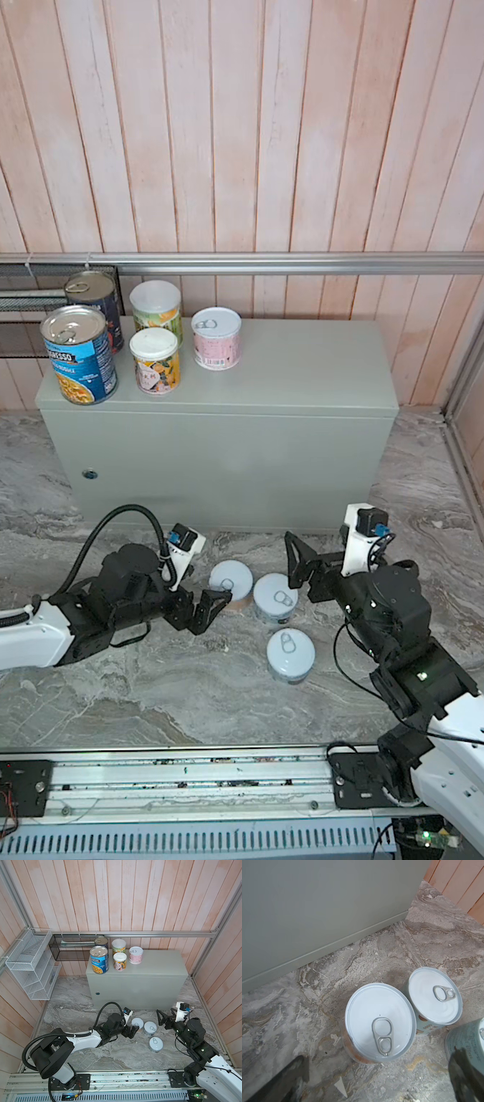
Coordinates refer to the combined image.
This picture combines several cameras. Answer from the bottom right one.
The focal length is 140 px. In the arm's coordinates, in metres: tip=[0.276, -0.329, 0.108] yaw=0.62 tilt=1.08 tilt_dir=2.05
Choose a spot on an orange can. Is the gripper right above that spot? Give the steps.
Orange can: pixel (380, 1022)
Where the gripper would land: (356, 1072)
Error right in the picture ≈ 0.015 m
Error up in the picture ≈ 0.038 m
Picture right, in the arm's axes = (cos(yaw), sin(yaw)) = (cos(0.62), sin(0.62)) = (0.814, 0.581)
Picture up, in the arm's axes = (-sin(yaw), cos(yaw)) = (-0.581, 0.814)
Move = error right * picture right + error up * picture up = 0.015 * (0.814, 0.581) + 0.038 * (-0.581, 0.814) = (-0.010, 0.040) m
Target = tip + move = (0.276, -0.329) + (-0.010, 0.040) = (0.266, -0.289) m
Distance to move = sqrt((-0.010)^2 + 0.040^2) = 0.041 m
Lined up (within 0.02 m)? 0.041 >= 0.02, so no
